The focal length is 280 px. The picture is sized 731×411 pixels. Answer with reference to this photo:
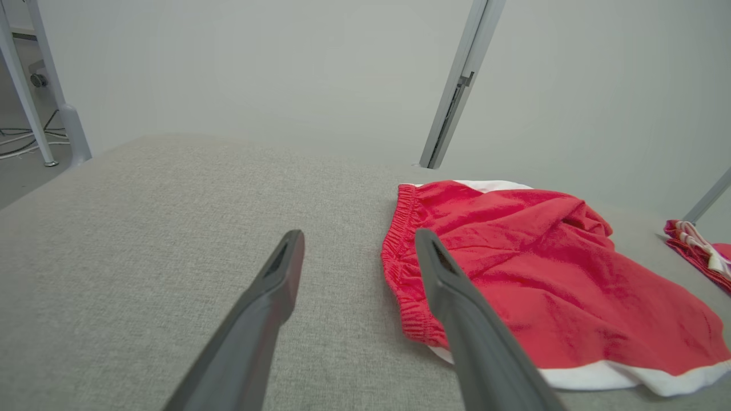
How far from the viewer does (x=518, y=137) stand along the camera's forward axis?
0.800 m

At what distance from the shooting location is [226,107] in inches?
28.99

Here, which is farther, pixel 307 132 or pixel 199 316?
pixel 307 132

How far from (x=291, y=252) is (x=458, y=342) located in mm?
56

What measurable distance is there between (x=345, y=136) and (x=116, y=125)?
2.116 ft

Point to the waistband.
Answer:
(396, 255)

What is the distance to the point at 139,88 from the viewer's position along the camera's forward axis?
70.0 centimetres

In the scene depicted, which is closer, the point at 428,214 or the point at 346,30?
the point at 428,214

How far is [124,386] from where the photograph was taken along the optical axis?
0.144 meters

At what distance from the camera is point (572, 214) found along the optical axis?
30.5 centimetres

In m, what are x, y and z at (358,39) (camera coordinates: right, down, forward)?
(-0.016, -0.423, 0.655)

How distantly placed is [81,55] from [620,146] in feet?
4.910

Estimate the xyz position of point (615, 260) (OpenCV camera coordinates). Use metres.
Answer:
(0.235, 0.040, 0.255)

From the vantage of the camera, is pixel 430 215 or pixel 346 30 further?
pixel 346 30

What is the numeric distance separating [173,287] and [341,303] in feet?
0.393

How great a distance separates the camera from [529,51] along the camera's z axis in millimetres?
675

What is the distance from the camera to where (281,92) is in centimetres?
71.8

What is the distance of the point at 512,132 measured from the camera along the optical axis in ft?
2.599
